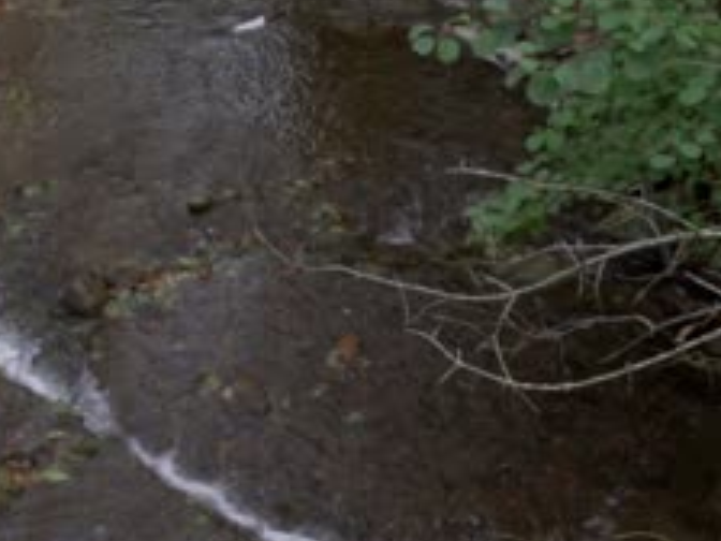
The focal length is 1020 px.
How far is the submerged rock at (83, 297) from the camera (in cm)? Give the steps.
Edge pixels: (62, 294), (112, 294)
Physical size ≈ 29.0 cm
Size in the image = 112 - 62 = 50 px
Depth = focal length * physical size / size in the image = 1020 * 29.0 / 50 = 591.6 cm
